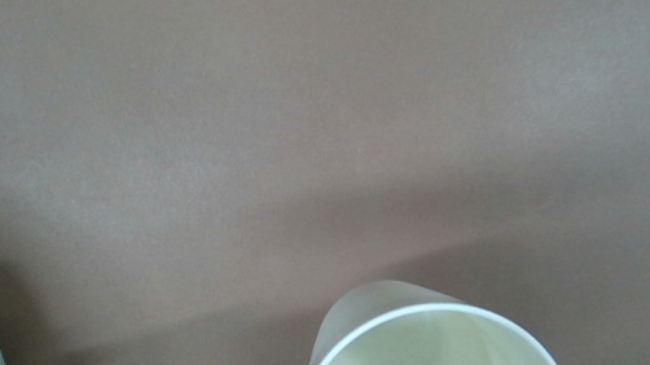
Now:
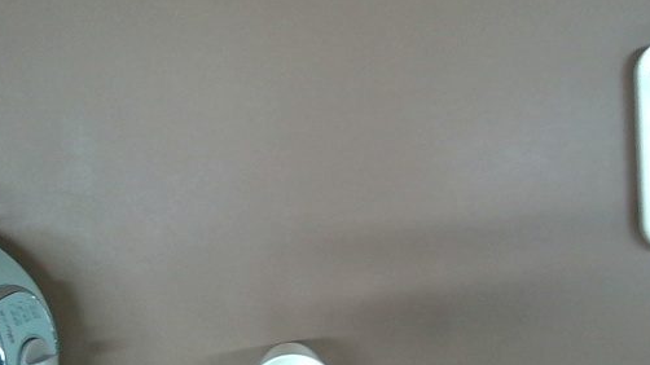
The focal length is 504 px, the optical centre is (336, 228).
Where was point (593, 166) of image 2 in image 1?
out of view
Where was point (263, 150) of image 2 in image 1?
[296, 2]
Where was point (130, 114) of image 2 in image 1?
out of view
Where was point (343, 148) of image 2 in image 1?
out of view
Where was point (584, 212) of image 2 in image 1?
out of view
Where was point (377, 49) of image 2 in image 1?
out of view
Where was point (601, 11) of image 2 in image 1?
out of view
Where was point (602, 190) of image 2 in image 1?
out of view
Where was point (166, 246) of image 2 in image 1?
[160, 184]
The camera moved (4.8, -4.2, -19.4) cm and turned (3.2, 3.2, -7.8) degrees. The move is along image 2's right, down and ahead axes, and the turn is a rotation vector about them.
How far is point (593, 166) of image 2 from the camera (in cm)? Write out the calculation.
In image 1: out of view, so can't triangulate
Depth ≈ 52.7 cm
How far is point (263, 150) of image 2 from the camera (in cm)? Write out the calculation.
In image 1: (296, 2)
Lens distortion: small
With the camera's turn undone = (296, 2) rotated by (-3.2, -3.2, 7.8) degrees = (298, 29)
Parallax in y = 29 − 150 = -121 px
Pixels from centre = 29 − 228 = -199 px
Depth = (focal length × move down − pixels from centre × move ahead) / parallax = (504 × (-4.2) − (-199) × (-19.4)) / (-121) = (-2116.8 − 3860.6) / (-121) = -5977.4 / (-121) = 49.4 cm
